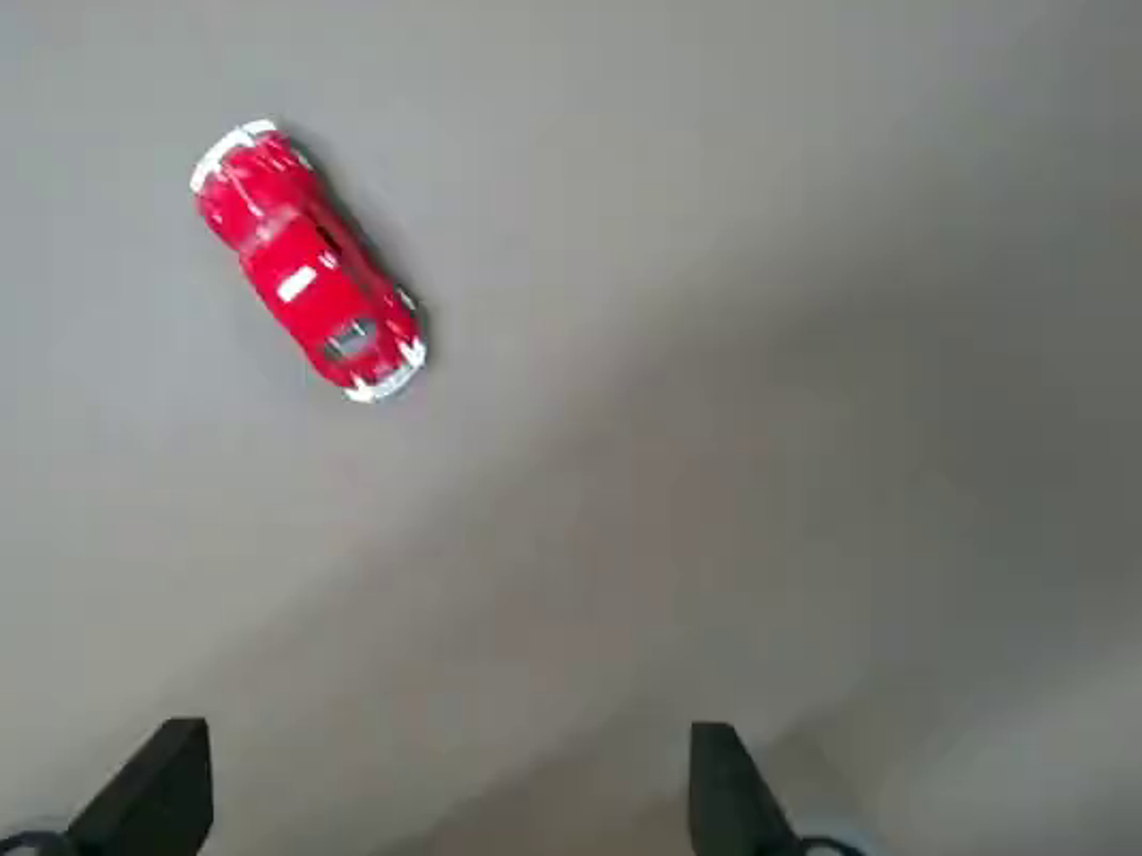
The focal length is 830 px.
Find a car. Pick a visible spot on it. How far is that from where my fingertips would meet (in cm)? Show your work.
Where the fingertips would meet: pixel (455, 735), depth ≈ 15.6 cm
Car: pixel (306, 263), depth ≈ 31.1 cm
Forward = object depth - fingertip depth = 31.1 - 15.6 = 15.5 cm
Right of the fingertips ≈ -6.4 cm
Down from the fingertips ≈ -12.7 cm
Distance = √(forward² + right² + down²) = √(15.5² + (-6.4)² + (-12.7)²) = 21.0 cm
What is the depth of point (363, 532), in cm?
36.9
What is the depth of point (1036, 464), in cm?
33.7
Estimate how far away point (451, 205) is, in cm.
33.2
